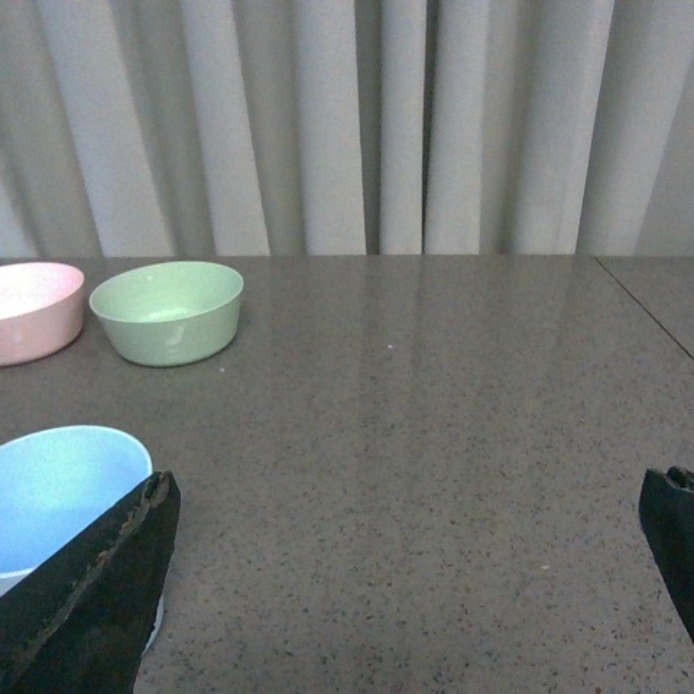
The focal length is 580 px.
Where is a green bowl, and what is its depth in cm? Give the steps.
Position in the image: (162, 326)
Edges: (103, 323), (239, 304)
Size in pixels = sqrt((239 - 103)^2 + (323 - 304)^2) = 137 px
Physical size ≈ 10.0 cm
Depth = focal length * physical size / size in pixels = 580 * 10.0 / 137 = 42.3 cm
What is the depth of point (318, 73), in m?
0.553
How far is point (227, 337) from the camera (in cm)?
46.3
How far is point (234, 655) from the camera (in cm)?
23.8
